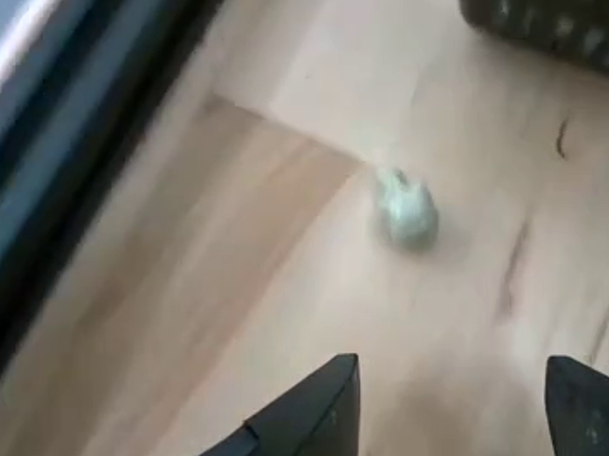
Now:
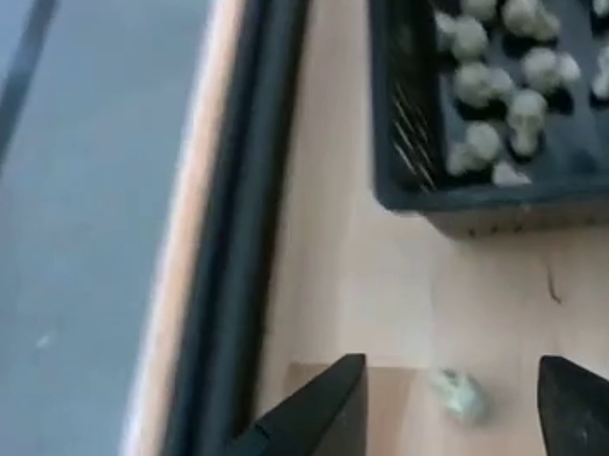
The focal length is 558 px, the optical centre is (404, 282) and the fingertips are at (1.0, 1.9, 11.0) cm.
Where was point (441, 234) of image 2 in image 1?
[462, 12]
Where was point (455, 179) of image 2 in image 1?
out of view
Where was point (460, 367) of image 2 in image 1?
[417, 177]
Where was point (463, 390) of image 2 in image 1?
[411, 197]
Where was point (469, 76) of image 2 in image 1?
out of view
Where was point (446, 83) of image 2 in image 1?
out of view
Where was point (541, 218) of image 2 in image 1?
[588, 46]
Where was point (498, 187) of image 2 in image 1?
out of view
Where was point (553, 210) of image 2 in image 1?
out of view
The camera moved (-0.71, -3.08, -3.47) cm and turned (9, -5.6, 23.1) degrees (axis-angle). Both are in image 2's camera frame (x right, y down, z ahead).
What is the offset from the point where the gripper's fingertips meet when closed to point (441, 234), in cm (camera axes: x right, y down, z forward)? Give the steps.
In image 1: (462, 12)
Lens distortion: small
Without the rotation = (462, 12) rotated by (-9, 5.6, -23.1) degrees = (423, 99)
Parallax in y = 99 - 234 = -135 px
Pixels from centre = 99 - 282 = -183 px
Depth = (focal length × move down - pixels from centre × move ahead) / parallax = (558 × (-3.08) - (-183) × (-3.47)) / (-135) = (-1718.64 - 635.01) / (-135) = -2353.65 / (-135) = 17.4 cm
Right of the camera = (x - centre x) × depth / focal length = (441 - 404) × 17.4 / 558 = 1.2 cm
Down from the camera = (y - centre y) × depth / focal length = (234 - 282) × 17.4 / 558 = -1.5 cm
From the fingertips = (right, down, depth) - fingertips = (1.2, -1.5, 17.4) - (1.0, 1.9, 11.0) = (0.2, -3.4, 6.4) cm
Would the fingertips close on that exact spot? no
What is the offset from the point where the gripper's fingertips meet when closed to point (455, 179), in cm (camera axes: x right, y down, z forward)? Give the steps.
In image 1: out of view, so can't triangulate
Depth by eye ≈ 17.9 cm
Right of the camera = (x - centre x) × depth / focal length = (455 - 404) × 17.9 / 558 = 1.6 cm
Down from the camera = (y - centre y) × depth / focal length = (179 - 282) × 17.9 / 558 = -3.3 cm
From the fingertips = (right, down, depth) - fingertips = (1.6, -3.3, 17.9) - (1.0, 1.9, 11.0) = (0.6, -5.2, 6.9) cm
Would the fingertips close on that exact spot? no
